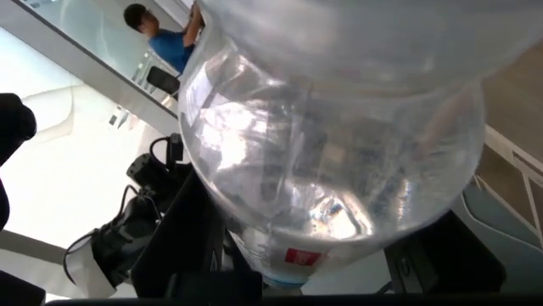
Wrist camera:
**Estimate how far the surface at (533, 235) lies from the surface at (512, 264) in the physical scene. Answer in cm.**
My estimate is 14.0 centimeters.

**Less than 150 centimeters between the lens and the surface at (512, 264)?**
yes

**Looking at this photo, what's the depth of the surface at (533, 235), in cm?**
I'd estimate 86.2 centimeters.

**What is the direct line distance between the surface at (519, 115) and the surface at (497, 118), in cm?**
Just about 3.2 centimeters.

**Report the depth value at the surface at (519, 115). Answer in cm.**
50.5 centimeters from the camera.

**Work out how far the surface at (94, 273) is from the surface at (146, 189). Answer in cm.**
Somewhere around 20.2 centimeters.

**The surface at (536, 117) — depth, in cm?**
About 48.5 centimeters.

